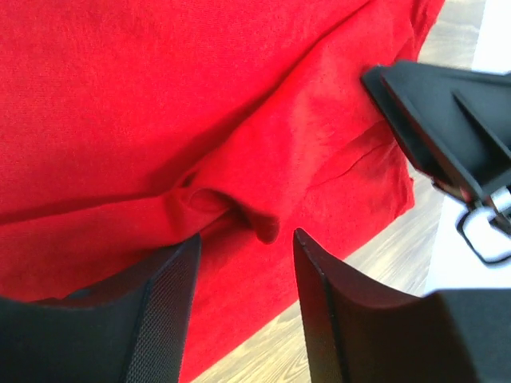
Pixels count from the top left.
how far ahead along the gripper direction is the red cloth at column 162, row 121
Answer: 0.018 m
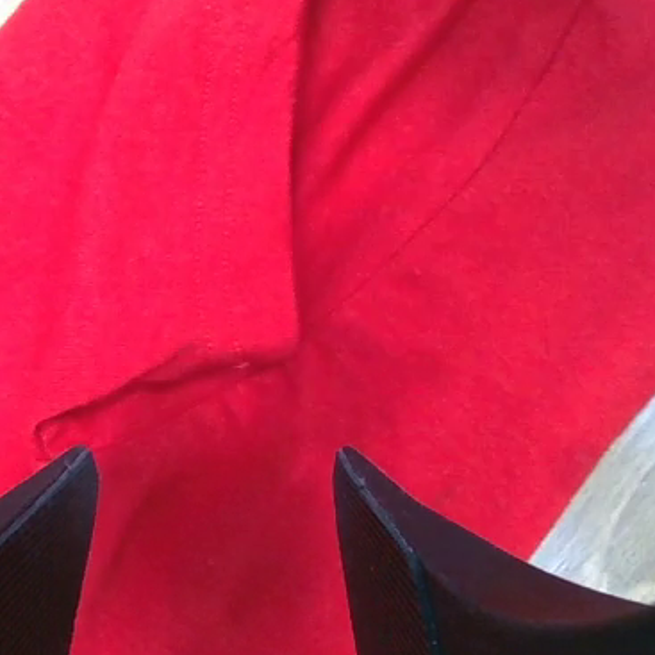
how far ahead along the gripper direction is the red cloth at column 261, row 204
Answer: 0.060 m
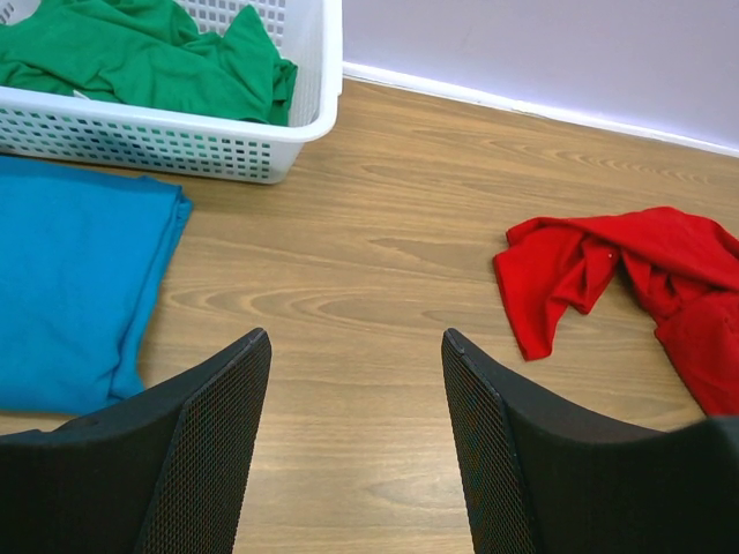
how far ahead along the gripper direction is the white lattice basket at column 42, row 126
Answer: 0.230 m
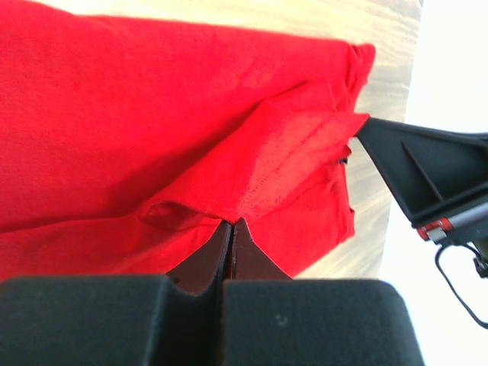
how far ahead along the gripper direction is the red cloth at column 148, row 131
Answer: 0.034 m
